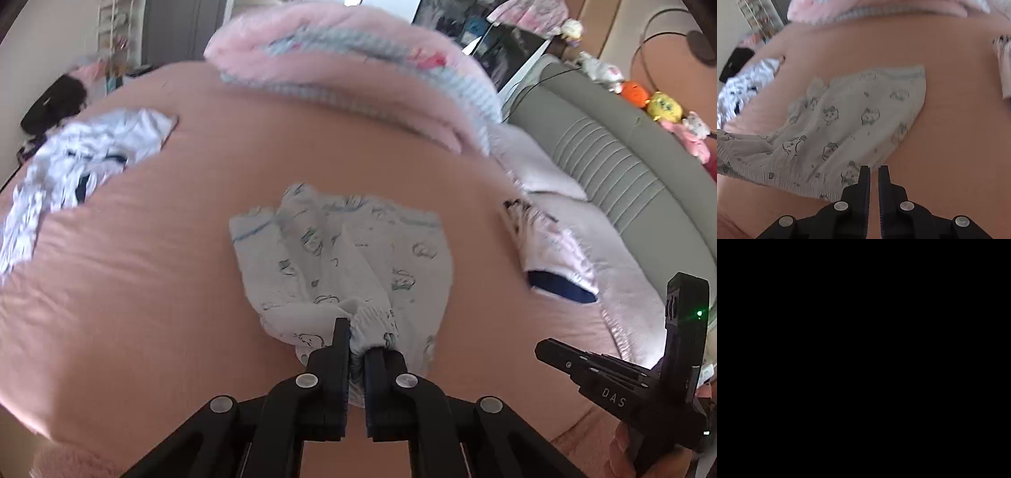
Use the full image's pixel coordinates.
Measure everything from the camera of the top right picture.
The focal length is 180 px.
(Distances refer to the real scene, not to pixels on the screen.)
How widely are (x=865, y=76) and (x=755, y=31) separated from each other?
2519 millimetres

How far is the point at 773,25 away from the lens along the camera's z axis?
2.258 metres

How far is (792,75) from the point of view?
0.597 metres

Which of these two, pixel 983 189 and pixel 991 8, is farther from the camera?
pixel 991 8

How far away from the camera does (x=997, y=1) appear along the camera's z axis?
1.879 feet

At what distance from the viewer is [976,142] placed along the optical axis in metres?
0.249

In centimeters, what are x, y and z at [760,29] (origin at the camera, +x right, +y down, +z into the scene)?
(-149.0, -128.3, 200.2)

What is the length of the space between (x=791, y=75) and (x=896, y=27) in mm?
428

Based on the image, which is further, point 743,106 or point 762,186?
point 743,106

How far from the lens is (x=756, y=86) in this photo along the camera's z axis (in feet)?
2.023

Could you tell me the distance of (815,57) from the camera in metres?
0.625

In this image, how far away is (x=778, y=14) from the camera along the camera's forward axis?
7.710 ft

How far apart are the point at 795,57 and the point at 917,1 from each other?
56.9cm

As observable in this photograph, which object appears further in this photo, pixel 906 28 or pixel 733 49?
pixel 733 49

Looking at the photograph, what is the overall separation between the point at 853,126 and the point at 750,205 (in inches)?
11.48

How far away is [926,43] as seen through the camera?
47.6cm

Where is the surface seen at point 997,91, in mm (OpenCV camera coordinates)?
(276, -61, 295)
